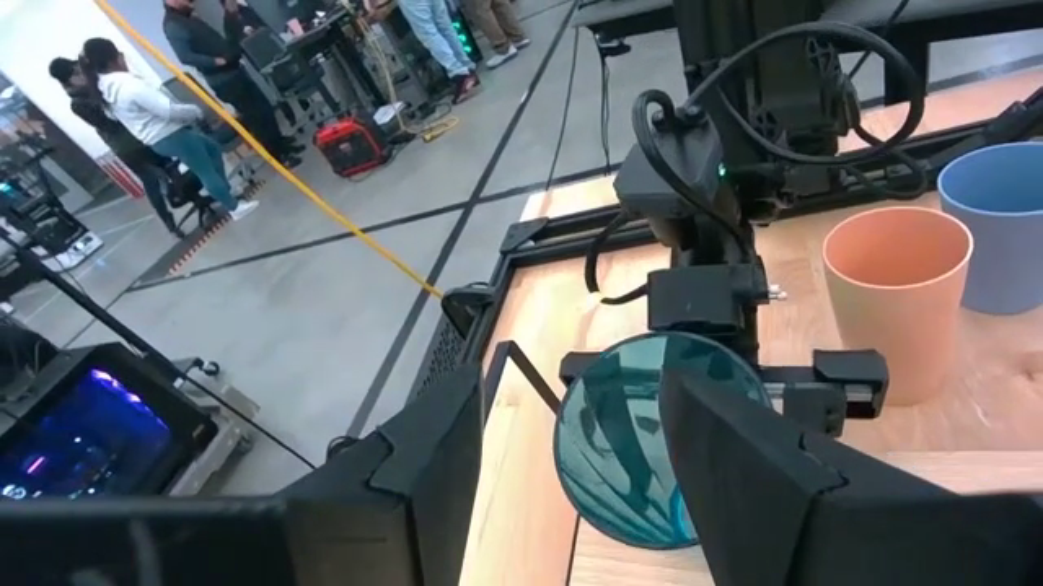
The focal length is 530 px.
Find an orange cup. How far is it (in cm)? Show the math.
Pixel: (897, 249)
Endpoints: (897, 207), (897, 404)
Size in pixels = 404 − 207 = 197 px
True size ≈ 13.9 cm
Distance from the camera = focal length × true size ÷ size in pixels = 530 × 13.9 ÷ 197 = 37.4 cm
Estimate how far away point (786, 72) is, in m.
0.447
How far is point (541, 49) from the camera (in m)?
4.670
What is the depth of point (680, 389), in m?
0.094
